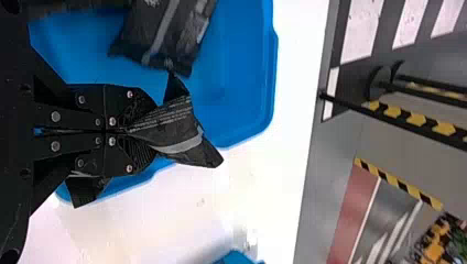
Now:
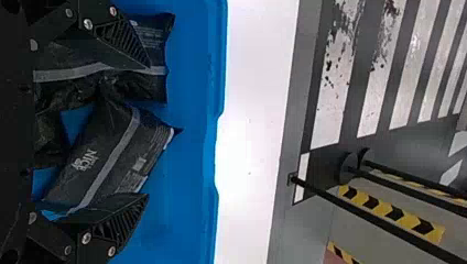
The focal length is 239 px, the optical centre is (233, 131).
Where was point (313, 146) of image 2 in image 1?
[343, 60]
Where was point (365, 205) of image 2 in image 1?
[396, 118]
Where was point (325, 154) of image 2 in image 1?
[356, 69]
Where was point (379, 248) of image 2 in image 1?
[407, 158]
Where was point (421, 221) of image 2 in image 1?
[456, 129]
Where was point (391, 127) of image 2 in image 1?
[434, 33]
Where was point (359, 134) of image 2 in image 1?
[395, 44]
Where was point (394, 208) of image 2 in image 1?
[428, 119]
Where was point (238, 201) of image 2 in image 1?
[286, 75]
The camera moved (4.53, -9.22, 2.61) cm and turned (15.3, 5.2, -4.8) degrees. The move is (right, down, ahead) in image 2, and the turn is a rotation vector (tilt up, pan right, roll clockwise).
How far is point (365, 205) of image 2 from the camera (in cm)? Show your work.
Same point in image 1: (396, 118)
Lens distortion: small
With the camera's turn undone = (396, 118) rotated by (-15.3, -5.2, 4.8) degrees = (368, 194)
Shift in y = 194 − 205 = -11 px
Pixels from centre = 194 − 131 = 63 px
Depth = (focal length × move down − pixels from centre × move ahead) / shift = (239 × (-9.22) − 63 × 2.61) / (-11) = (-2203.58 − 164.43) / (-11) = -2368.01 / (-11) = 215.3 cm
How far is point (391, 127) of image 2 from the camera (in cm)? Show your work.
Same point in image 1: (434, 33)
Lens distortion: small
With the camera's turn undone = (434, 33) rotated by (-15.3, -5.2, 4.8) degrees = (394, 119)
Shift in y = 119 − 127 = -8 px, too small to triangulate
Depth by eye ≈ 274.1 cm
